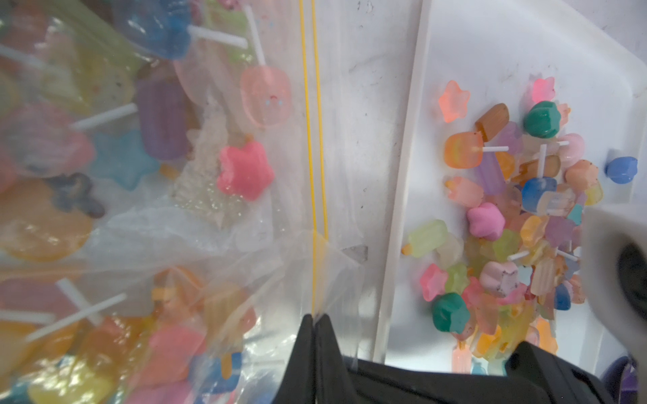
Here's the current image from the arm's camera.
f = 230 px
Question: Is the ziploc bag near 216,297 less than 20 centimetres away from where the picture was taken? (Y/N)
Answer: Y

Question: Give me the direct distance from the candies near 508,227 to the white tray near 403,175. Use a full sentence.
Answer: In the real scene, the candies near 508,227 and the white tray near 403,175 are separated by 83 millimetres, point to point.

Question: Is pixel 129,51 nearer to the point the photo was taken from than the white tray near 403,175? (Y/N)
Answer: Y

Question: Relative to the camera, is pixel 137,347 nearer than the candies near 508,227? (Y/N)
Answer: Y

